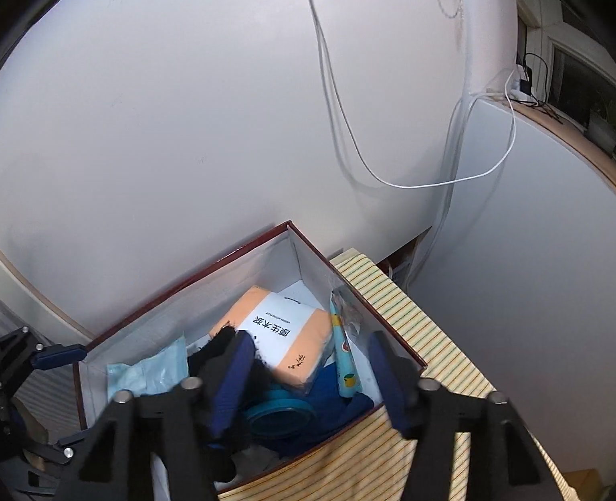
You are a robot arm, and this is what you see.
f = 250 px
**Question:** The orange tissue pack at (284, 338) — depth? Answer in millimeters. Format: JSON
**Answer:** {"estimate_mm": 209}

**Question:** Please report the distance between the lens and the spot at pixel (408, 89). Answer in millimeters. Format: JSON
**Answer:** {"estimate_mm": 236}

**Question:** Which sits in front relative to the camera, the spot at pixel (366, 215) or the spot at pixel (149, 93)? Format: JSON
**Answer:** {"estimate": "spot at pixel (149, 93)"}

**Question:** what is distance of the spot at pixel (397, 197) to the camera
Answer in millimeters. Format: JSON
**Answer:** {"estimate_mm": 365}

